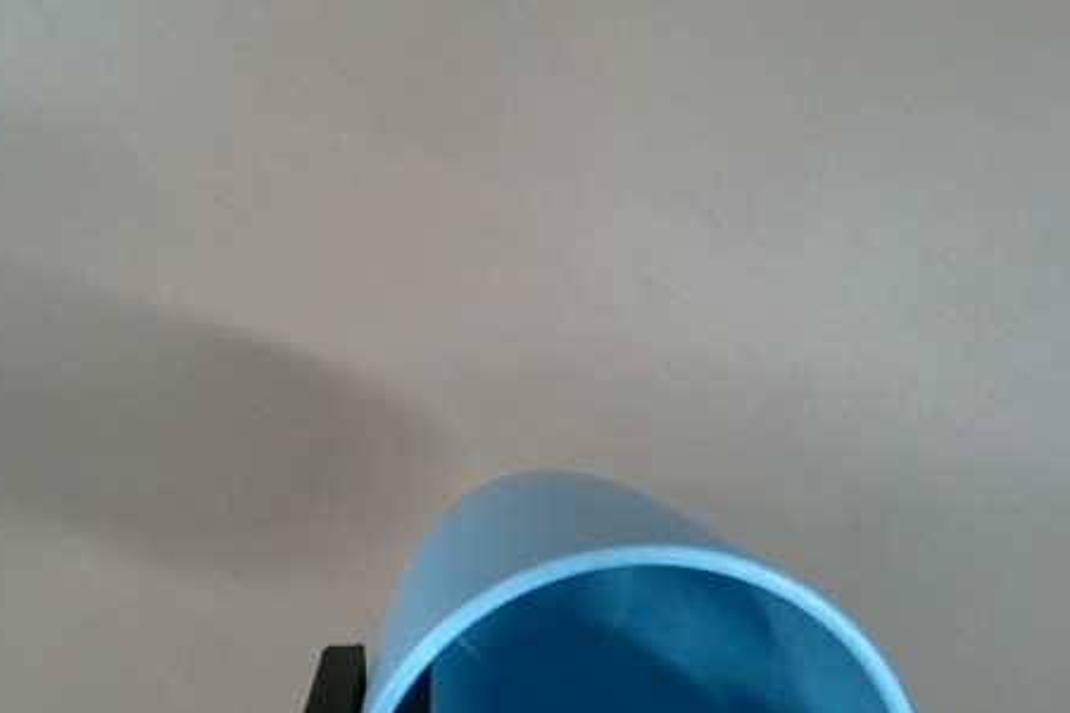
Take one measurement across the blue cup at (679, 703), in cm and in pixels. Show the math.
Real size ≈ 7.2 cm
Edge pixels: (368, 701), (910, 706)
Apparent size = √((910 - 368)² + (706 - 701)²) = 542 px
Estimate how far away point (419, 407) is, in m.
0.29
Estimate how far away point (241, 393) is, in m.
0.28
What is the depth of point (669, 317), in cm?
28.8
